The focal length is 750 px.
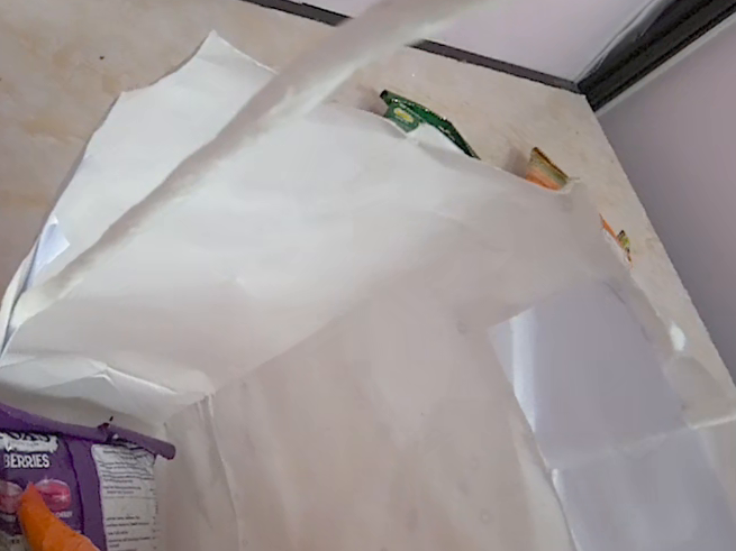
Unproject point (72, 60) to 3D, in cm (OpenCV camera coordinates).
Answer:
(-20.3, -14.1, 48.5)

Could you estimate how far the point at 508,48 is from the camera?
92.8 cm

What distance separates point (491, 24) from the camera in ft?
2.89

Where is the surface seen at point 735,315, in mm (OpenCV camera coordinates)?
(362, 35, 948)

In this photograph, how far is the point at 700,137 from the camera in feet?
3.22

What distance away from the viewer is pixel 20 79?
446 millimetres

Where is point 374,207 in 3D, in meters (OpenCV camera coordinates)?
(0.000, -0.019, 0.222)

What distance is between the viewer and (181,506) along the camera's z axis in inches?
13.90

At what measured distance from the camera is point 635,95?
3.387 ft

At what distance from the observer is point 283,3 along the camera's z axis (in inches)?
27.84

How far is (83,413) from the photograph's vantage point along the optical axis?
1.123 ft

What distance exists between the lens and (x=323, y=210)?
0.22m
